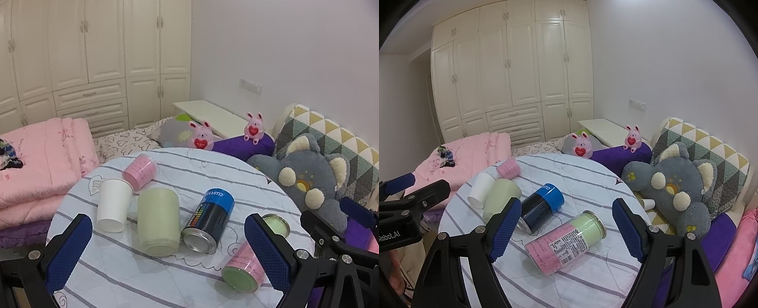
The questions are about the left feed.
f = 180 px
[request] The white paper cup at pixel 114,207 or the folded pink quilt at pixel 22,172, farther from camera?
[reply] the folded pink quilt
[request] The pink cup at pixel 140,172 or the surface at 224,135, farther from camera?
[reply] the surface at 224,135
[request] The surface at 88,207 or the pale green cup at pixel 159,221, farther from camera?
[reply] the surface at 88,207
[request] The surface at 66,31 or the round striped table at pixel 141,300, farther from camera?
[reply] the surface at 66,31
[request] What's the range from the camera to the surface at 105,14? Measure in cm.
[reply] 128.2 centimeters
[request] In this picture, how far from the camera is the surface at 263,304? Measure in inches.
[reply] 7.7 inches
